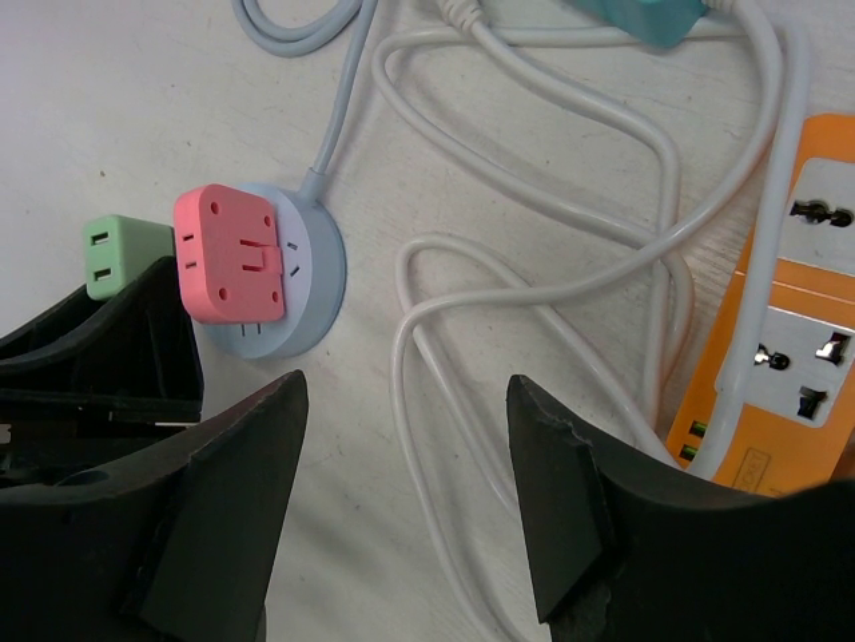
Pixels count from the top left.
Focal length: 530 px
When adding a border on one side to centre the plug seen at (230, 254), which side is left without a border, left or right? right
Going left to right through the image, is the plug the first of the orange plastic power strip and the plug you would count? yes
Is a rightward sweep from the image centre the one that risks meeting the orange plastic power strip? yes
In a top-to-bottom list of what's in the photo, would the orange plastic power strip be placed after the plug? yes
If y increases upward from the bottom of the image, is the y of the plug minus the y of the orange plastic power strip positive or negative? positive
